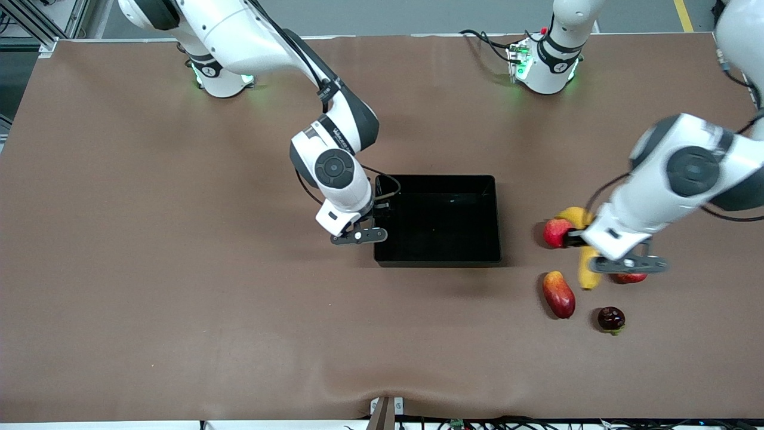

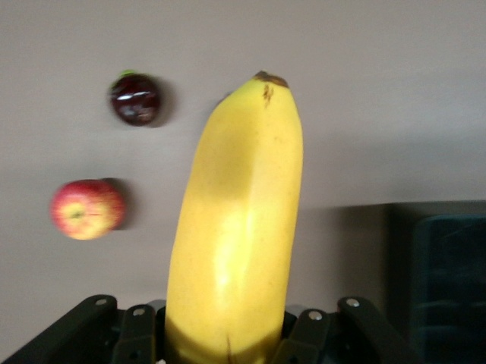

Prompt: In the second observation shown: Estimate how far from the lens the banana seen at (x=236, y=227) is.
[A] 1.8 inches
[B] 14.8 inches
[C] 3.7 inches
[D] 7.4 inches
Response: [C] 3.7 inches

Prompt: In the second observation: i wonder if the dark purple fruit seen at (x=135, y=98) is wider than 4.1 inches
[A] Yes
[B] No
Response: [B] No

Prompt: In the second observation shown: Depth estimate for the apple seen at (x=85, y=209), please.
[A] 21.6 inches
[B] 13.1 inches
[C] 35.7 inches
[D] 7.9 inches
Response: [B] 13.1 inches

